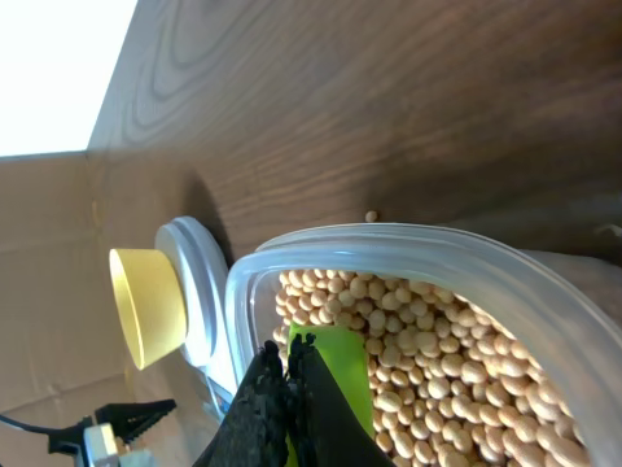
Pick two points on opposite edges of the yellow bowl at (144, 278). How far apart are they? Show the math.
Actual span ~ 10.0 cm
Edges: (138, 249), (161, 355)
Span in pixels = sqrt((161 - 138)**2 + (355 - 249)**2) = 108 px
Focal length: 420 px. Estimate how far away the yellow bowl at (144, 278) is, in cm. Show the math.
Distance = focal length * actual span / span in pixels = 420 * 10.0 / 108 = 38.9 cm
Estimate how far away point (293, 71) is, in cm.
24.4
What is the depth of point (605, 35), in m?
0.115
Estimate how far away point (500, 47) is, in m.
0.140
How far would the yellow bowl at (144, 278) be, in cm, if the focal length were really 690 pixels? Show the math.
Distance = focal length * actual span / span in pixels = 690 * 10.0 / 108 = 63.9 cm
